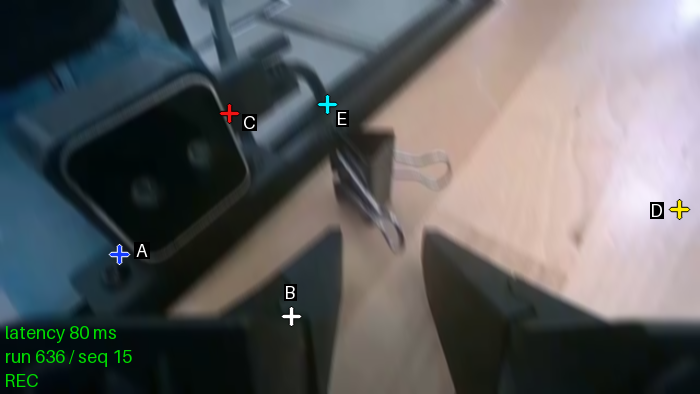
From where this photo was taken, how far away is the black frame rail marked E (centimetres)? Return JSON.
{"estimate_cm": 15.5}

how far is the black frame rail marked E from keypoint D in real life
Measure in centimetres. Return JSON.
{"estimate_cm": 13.5}

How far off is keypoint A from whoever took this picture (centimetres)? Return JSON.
{"estimate_cm": 10.3}

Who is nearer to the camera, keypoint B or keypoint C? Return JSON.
{"estimate": "keypoint B"}

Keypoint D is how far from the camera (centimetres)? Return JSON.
{"estimate_cm": 11.9}

